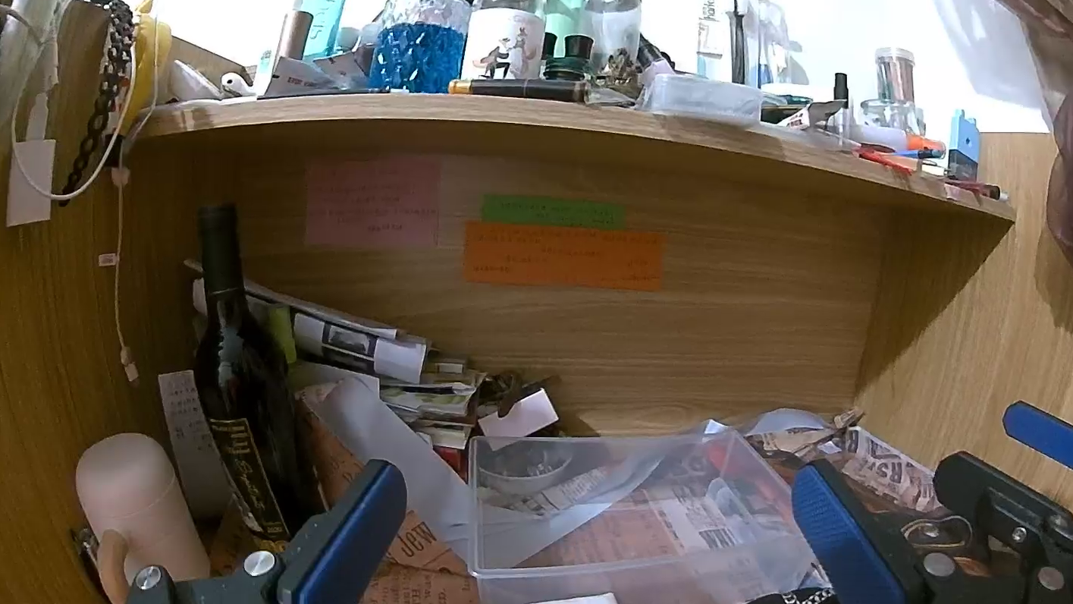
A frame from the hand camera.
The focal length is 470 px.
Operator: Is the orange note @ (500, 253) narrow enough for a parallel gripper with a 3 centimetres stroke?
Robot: nope
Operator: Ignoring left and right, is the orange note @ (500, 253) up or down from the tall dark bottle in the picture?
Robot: up
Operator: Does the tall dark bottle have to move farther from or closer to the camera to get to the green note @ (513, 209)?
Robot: farther
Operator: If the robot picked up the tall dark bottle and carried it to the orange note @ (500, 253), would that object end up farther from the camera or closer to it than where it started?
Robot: farther
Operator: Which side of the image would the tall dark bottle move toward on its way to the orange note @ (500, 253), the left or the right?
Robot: right
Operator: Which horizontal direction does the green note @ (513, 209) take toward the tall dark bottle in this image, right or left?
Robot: left
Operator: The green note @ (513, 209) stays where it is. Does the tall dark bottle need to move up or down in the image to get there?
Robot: up
